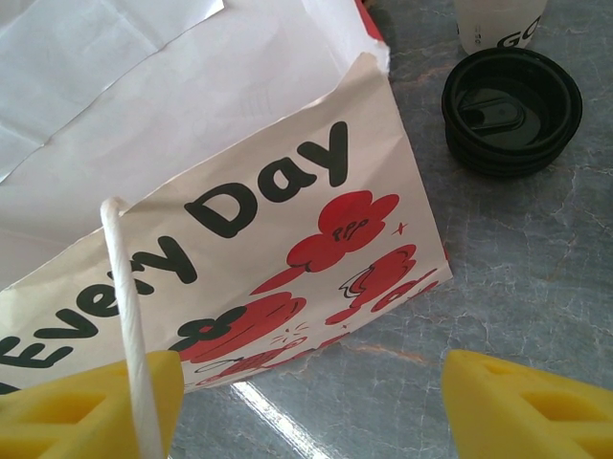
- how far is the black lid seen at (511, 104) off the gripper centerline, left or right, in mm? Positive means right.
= 148
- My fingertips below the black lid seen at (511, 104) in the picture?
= yes
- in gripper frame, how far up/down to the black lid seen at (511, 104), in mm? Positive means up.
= 33
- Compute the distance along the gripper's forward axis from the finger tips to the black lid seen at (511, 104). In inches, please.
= 9
